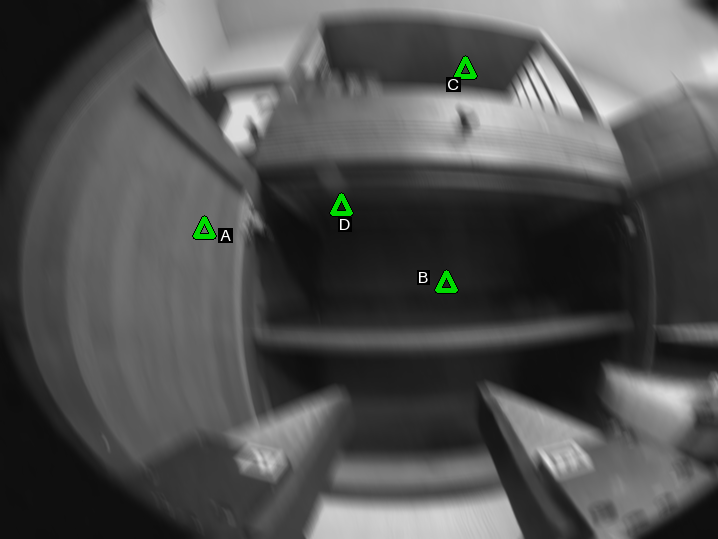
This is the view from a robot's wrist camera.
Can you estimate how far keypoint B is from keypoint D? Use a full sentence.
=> From keypoint D to keypoint B it is 32.4 cm.
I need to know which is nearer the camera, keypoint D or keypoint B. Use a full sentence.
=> In the depth comparison of keypoint D and keypoint B, the closer one is keypoint D.
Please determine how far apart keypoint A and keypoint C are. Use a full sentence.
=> From keypoint A to keypoint C it is 82.0 cm.
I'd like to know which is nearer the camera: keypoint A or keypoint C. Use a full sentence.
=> Keypoint A and keypoint C differ in depth, and the closer of them is keypoint A.
